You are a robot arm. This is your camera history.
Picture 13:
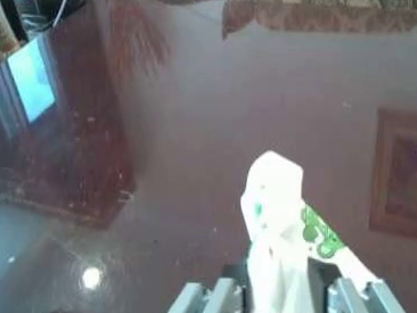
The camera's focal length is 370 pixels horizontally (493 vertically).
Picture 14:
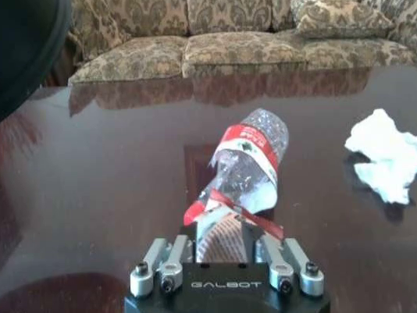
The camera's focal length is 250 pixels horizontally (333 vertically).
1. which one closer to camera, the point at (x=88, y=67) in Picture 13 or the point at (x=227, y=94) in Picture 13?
point at (x=227, y=94) in Picture 13
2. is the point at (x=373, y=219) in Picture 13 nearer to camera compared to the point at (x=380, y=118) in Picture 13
Yes.
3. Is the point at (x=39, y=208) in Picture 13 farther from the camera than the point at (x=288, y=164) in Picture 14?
No.
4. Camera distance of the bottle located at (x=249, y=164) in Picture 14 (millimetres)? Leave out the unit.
328
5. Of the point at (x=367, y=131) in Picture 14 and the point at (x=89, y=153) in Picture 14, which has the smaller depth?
point at (x=367, y=131) in Picture 14
